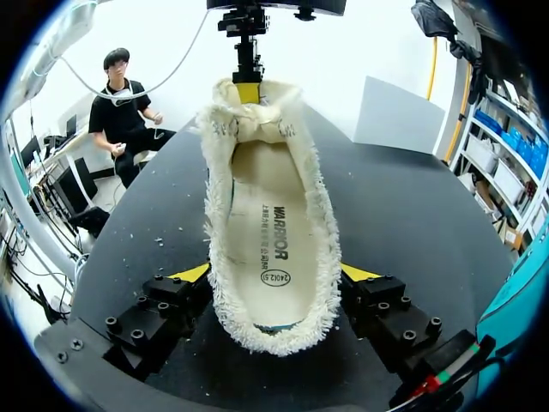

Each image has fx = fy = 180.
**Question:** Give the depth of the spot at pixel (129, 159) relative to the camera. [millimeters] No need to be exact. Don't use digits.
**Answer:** Eight hundred fourteen millimetres

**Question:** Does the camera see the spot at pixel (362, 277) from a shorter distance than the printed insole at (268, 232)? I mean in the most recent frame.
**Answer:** Yes

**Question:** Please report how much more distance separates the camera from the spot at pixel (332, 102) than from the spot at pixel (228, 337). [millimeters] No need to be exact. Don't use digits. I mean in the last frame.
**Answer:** Two hundred ninety-five millimetres

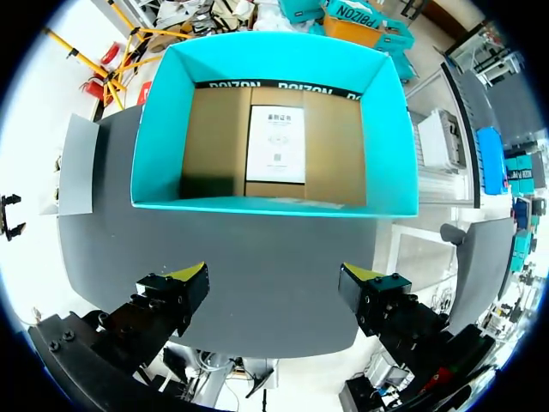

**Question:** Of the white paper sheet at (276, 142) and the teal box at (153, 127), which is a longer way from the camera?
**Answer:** The white paper sheet

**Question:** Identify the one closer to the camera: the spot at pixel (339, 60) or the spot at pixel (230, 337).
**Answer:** The spot at pixel (339, 60)

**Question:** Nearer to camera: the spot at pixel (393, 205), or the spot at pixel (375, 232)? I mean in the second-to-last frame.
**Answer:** The spot at pixel (375, 232)

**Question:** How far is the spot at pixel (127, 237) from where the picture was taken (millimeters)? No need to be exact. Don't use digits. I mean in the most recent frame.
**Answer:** Three hundred forty-five millimetres

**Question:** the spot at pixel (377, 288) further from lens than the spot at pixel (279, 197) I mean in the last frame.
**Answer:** No

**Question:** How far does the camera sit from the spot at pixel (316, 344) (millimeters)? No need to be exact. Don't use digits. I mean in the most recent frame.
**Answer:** Three hundred fifty-five millimetres

